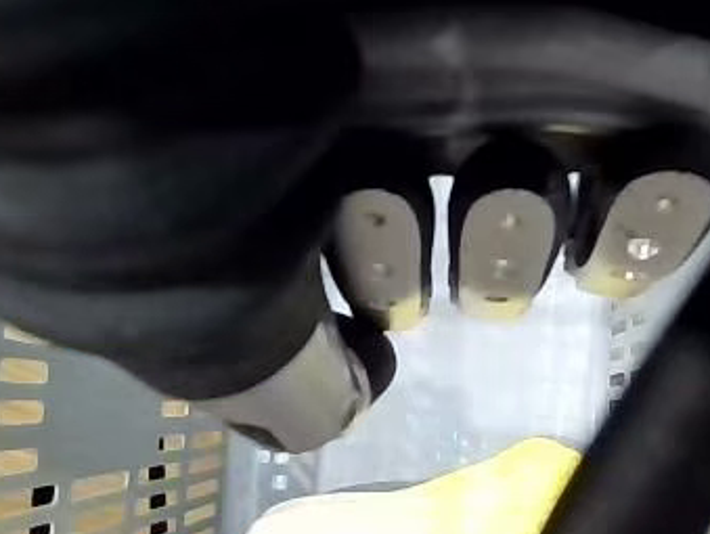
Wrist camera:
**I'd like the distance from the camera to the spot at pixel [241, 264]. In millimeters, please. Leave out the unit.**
68

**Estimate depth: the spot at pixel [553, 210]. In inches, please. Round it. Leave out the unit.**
3

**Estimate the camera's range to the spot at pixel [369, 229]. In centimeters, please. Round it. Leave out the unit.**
9

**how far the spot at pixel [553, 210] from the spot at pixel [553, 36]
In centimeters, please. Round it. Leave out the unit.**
2

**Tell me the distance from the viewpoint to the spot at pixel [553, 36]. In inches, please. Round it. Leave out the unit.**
3

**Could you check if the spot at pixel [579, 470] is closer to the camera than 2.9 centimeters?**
no

